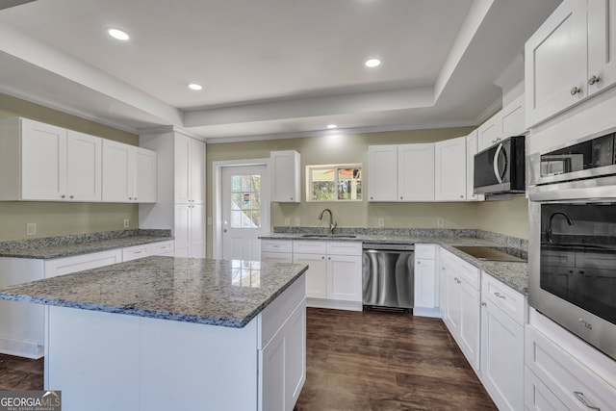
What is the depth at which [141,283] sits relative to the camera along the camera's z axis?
1455mm

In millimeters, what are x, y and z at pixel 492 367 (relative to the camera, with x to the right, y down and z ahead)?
(1212, 1063, 1771)

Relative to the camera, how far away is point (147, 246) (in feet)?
11.3

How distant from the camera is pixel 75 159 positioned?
9.46 feet

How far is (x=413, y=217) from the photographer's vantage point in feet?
12.6

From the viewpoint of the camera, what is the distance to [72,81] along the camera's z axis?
97.4 inches

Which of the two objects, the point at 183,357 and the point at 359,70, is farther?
the point at 359,70

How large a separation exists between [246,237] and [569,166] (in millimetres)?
4087

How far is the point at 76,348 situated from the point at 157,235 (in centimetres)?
280

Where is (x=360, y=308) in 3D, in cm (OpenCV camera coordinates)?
(67, 131, 344)

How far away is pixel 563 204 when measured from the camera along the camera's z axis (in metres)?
1.08

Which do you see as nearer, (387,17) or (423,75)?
(387,17)

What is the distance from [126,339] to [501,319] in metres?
2.06

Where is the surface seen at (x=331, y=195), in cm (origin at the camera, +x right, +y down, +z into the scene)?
(37, -15, 419)

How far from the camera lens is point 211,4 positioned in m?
1.84

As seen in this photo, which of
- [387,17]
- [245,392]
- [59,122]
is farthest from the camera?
[59,122]

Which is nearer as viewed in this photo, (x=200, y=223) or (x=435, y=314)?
(x=435, y=314)

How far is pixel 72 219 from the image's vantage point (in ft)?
10.5

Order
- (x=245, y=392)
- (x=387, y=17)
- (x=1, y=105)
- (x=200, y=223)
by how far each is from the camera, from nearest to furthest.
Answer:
(x=245, y=392) < (x=387, y=17) < (x=1, y=105) < (x=200, y=223)

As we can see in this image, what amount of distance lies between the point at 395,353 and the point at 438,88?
2664 millimetres

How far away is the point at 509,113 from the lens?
2.10 meters

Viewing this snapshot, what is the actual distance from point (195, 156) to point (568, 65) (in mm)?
4329

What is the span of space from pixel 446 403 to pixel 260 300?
5.25ft
